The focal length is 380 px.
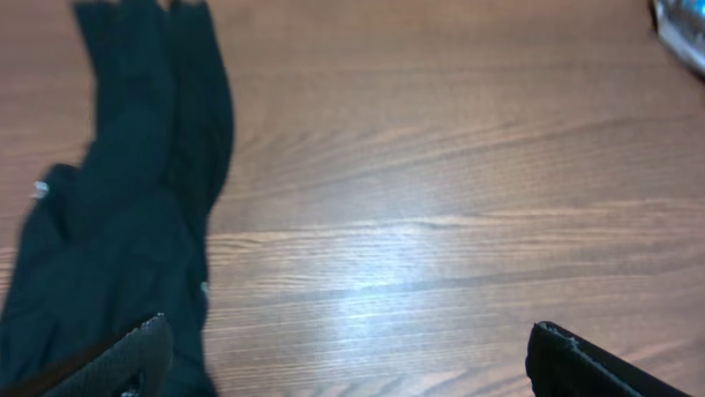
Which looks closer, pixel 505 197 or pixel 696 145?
pixel 505 197

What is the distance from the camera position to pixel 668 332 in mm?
406

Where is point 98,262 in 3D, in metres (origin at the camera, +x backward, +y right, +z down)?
(-0.361, -0.248, 0.063)

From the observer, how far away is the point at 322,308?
1.265 feet

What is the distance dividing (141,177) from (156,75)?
0.444ft

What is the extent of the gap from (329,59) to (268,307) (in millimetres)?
324

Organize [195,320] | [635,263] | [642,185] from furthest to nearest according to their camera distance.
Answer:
1. [642,185]
2. [635,263]
3. [195,320]

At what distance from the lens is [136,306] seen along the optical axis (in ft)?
1.142

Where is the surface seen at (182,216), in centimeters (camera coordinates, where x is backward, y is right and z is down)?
(-37.8, -17.2, 1.8)

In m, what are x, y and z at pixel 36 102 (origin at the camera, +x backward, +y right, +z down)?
(-0.442, -0.376, -0.115)

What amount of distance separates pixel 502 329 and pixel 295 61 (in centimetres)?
40.7

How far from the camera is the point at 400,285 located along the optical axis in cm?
40.1

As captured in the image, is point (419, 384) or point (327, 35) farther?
point (327, 35)

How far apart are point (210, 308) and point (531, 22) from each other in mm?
583

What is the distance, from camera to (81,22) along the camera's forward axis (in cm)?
47.1

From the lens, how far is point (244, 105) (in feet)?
1.523

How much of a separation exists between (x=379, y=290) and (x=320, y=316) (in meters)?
0.067

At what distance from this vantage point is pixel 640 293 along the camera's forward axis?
42.0cm

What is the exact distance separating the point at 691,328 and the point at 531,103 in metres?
0.317

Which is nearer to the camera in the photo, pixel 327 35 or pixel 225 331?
pixel 225 331

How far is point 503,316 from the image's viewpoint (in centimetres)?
39.8

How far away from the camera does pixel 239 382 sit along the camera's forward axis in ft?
1.164

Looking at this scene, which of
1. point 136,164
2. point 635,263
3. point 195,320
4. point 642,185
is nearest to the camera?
point 195,320
